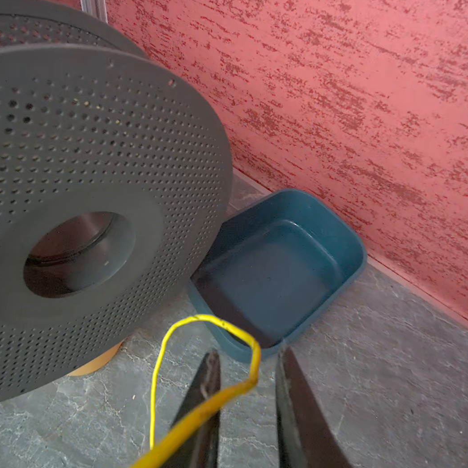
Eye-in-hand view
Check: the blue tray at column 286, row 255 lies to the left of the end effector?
no
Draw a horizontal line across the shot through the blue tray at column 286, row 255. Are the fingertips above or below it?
below
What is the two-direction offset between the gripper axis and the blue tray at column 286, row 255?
right: 0.070 m; down: 0.203 m
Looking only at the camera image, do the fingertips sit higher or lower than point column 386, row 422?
higher
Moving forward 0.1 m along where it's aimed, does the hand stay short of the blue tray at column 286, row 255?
yes
